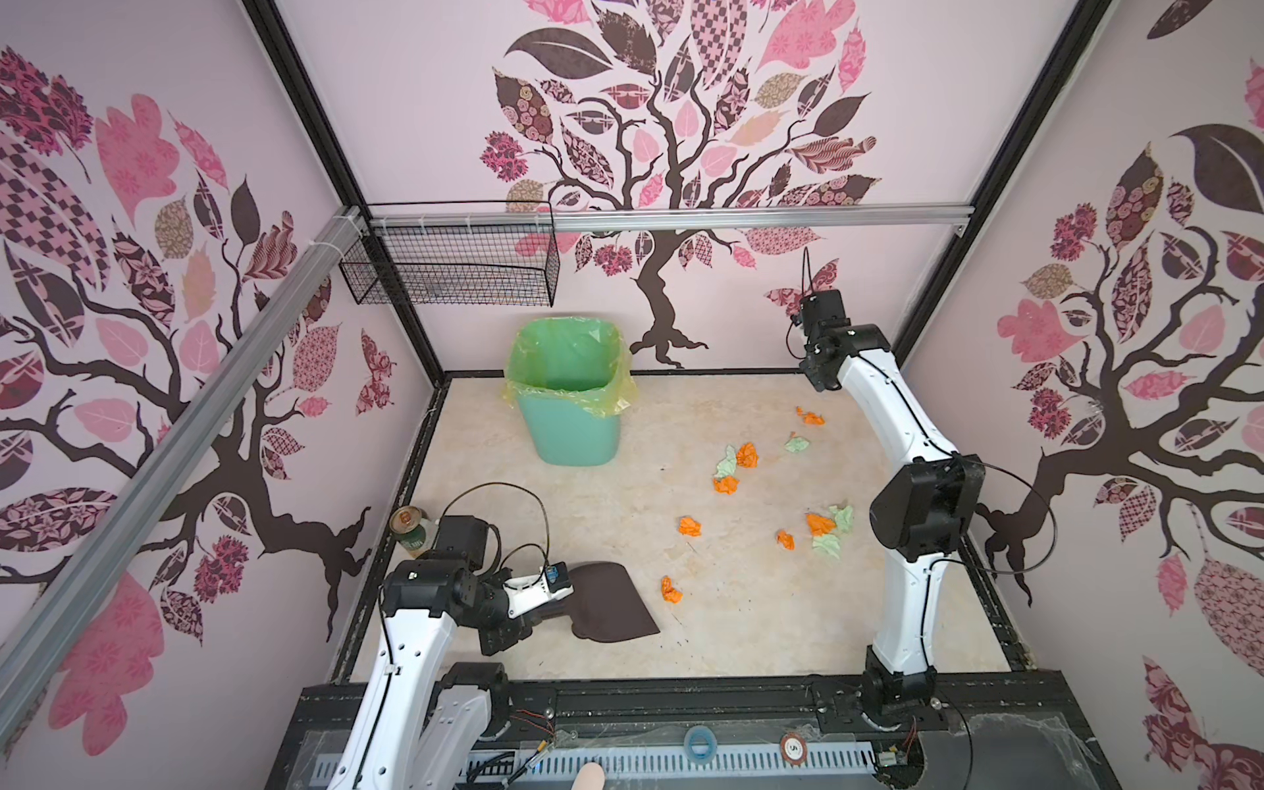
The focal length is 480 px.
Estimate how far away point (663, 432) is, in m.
1.125
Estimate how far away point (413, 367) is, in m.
1.174
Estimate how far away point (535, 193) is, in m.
0.915
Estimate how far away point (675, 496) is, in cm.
101.0
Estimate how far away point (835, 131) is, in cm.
83.9
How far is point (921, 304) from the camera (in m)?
1.097
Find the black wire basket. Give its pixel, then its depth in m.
(517, 265), 0.819 m
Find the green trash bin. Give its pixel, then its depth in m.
(569, 376), 1.029 m
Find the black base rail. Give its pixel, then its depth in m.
(1039, 731), 0.738 m
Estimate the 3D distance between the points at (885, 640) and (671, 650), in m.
0.340
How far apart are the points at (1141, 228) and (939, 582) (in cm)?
55.8
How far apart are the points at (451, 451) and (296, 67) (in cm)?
71.1
